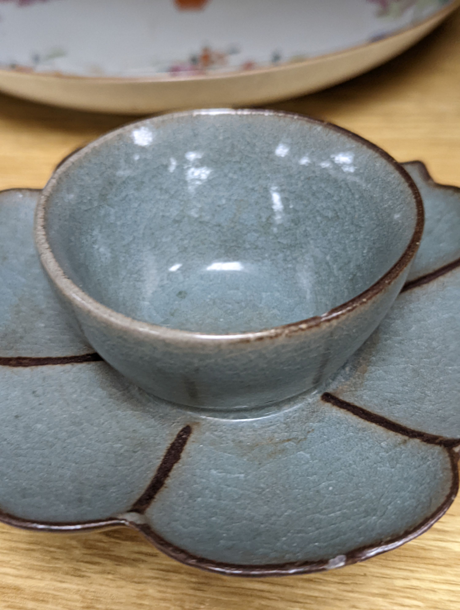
estimated depth of the cup rim: 16.3 centimetres
estimated depth of the spot at pixel (361, 315): 16.9 centimetres
estimated depth of the spot at pixel (134, 185): 22.4 centimetres
estimated depth of the spot at pixel (23, 379): 19.3 centimetres
estimated depth of the spot at pixel (377, 432): 18.2 centimetres
direct distance the cup rim @ (204, 337)–the spot at pixel (23, 379): 5.1 centimetres
the spot at pixel (361, 315) → the spot at pixel (134, 185) length: 7.9 centimetres
